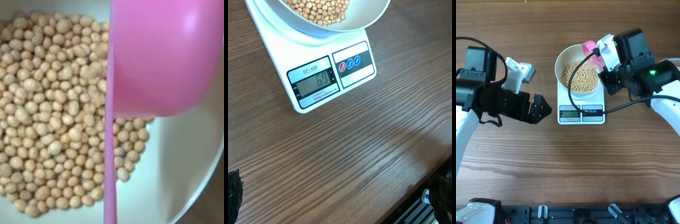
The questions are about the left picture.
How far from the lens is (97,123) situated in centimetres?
22.6

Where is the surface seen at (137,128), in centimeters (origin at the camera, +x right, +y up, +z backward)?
(1.5, -1.0, -23.1)

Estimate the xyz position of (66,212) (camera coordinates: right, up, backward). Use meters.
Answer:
(-0.025, -0.056, -0.218)

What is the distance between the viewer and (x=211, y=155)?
17.4cm

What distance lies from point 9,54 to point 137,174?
3.92 inches

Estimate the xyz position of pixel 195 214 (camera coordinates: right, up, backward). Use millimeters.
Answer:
(56, -69, -264)

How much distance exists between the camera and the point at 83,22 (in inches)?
9.41

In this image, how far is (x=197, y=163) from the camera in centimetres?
18.2

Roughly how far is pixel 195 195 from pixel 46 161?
90 mm

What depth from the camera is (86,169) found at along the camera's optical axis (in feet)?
0.733

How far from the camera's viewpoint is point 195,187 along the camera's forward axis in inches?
6.69

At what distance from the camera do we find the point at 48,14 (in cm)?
24.1

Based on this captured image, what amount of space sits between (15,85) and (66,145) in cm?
4.5

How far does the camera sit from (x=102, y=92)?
0.750ft

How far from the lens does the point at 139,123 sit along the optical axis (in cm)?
23.1
